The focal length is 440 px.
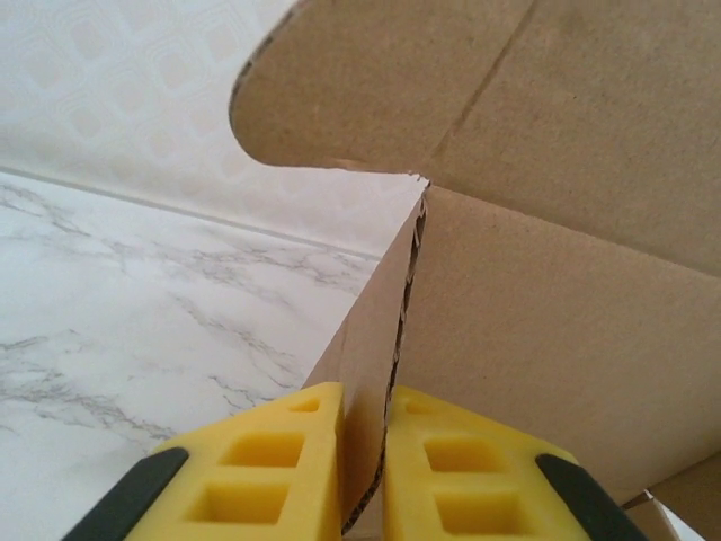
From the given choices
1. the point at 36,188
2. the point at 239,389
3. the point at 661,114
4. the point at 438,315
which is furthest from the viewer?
the point at 36,188

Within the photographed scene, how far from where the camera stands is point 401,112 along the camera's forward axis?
64 mm

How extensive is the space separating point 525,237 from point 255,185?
0.39 m

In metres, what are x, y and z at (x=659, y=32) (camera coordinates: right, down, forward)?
(0.043, -0.034, 0.063)

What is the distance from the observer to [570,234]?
10.0 centimetres

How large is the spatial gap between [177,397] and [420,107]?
0.27 meters

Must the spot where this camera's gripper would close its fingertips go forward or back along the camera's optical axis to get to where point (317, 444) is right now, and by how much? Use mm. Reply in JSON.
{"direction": "back", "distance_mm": 29}

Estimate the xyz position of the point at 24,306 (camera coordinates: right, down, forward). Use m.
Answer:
(-0.221, 0.025, 0.288)

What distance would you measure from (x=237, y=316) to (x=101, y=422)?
125 mm

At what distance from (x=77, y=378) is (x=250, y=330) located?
12.1 cm

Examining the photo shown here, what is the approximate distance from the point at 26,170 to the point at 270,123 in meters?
0.46

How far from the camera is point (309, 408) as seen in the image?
80mm

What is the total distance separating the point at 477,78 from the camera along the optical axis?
63 millimetres

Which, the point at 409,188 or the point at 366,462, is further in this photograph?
the point at 409,188

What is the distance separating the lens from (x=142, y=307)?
324mm

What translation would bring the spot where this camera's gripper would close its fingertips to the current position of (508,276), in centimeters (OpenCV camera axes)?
(3.7, -2.8, 1.5)

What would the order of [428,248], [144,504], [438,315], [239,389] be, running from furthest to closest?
[239,389] → [438,315] → [428,248] → [144,504]

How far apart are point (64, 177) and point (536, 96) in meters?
0.47

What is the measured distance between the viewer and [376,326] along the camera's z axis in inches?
3.24

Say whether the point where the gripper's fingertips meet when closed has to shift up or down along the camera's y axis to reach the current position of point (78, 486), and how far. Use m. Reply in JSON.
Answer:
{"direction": "down", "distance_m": 0.082}

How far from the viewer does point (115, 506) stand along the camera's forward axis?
0.05 metres

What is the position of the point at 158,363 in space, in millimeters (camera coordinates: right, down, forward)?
(-134, 64, 294)

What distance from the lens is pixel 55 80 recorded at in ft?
1.19

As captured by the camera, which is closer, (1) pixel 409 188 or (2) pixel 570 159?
(2) pixel 570 159

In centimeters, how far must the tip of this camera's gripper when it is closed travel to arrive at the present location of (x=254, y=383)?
23.5

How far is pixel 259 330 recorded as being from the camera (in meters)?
0.35

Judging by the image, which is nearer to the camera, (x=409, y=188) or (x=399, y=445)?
(x=399, y=445)
